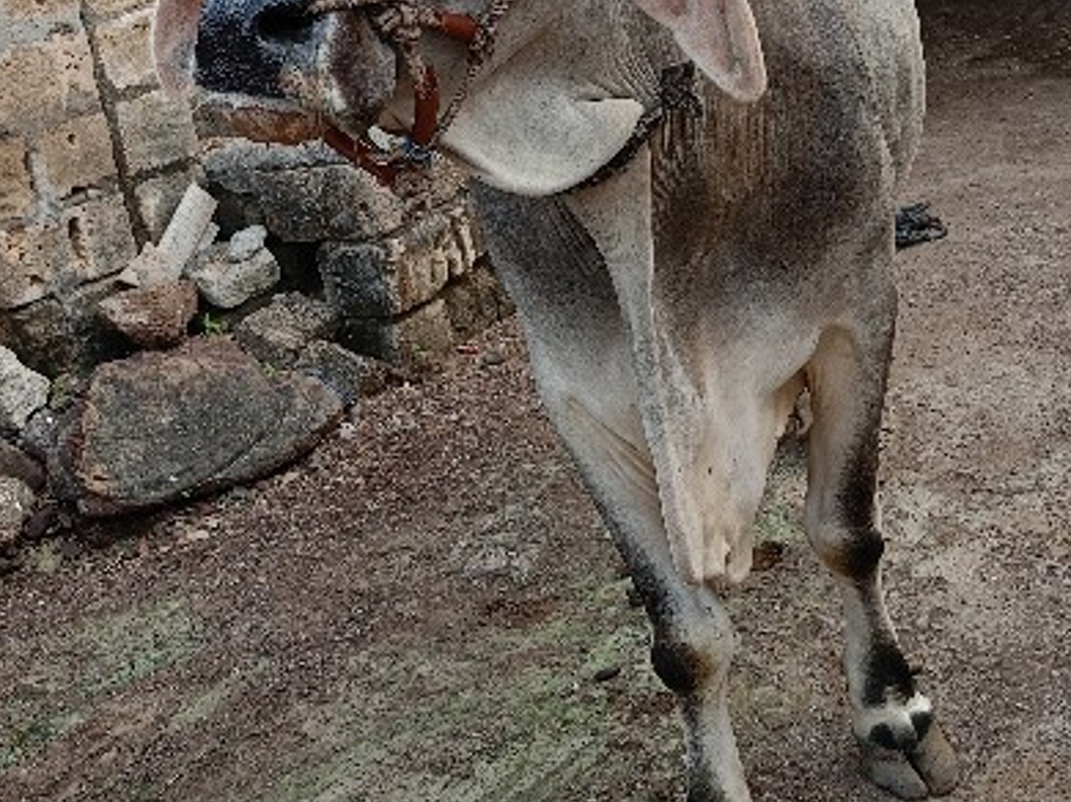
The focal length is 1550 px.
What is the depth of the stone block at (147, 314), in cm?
496.1
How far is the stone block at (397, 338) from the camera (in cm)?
525.8
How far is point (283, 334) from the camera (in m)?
5.137
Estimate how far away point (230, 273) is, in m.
5.223
